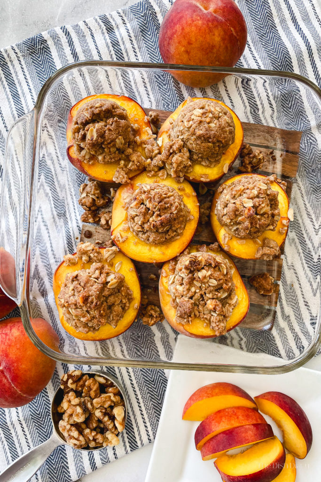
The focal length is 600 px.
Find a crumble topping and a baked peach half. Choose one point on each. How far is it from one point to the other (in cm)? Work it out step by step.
Crumble topping: at (94, 291), depth ≈ 47.0 cm
Baked peach half: at (207, 295), depth ≈ 47.4 cm
Gap across the image ≈ 8.8 cm
Depth gap = 47.4 − 47.0 = 0.4 cm
Total distance = √(gap across the image² + depth gap²) = √(8.8² + 0.4²) = 8.8 cm
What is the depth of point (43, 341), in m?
0.500
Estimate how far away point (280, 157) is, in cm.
54.0
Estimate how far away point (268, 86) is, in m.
0.538
